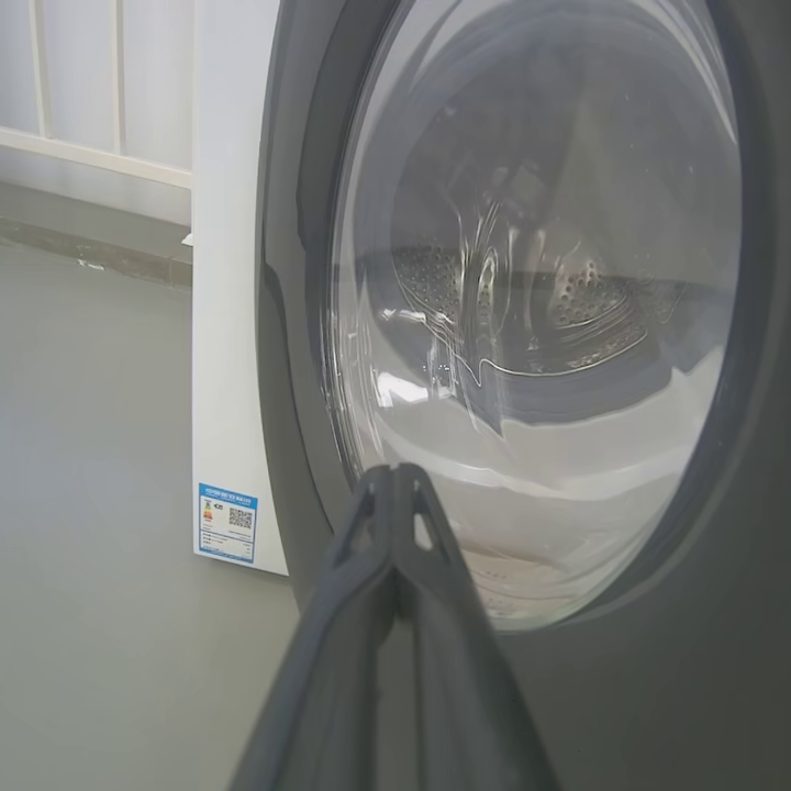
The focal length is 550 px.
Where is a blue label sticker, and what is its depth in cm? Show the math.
Location: (226, 514)
Edge pixels: (197, 521), (254, 525)
Size in the image = √((254 - 197)² + (525 - 521)²) = 57 px
True size ≈ 6.4 cm
Distance from the camera = focal length · true size / size in the image = 550 · 6.4 / 57 = 61.8 cm
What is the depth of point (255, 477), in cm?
54.6
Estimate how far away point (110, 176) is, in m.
1.277
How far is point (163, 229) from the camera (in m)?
1.308
